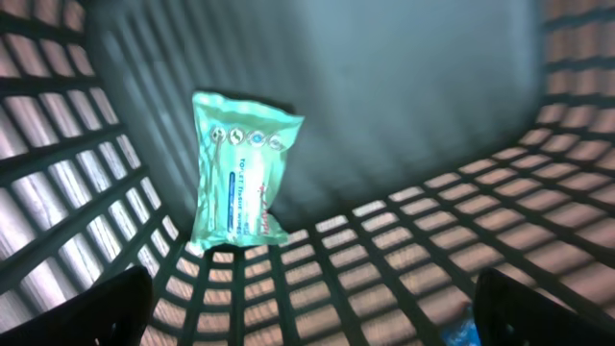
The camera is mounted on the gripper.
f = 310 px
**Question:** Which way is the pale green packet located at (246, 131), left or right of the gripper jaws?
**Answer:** left

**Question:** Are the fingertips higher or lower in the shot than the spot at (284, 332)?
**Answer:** higher

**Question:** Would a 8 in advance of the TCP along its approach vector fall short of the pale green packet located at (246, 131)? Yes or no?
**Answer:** no

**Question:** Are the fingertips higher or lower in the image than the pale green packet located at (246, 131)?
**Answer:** lower

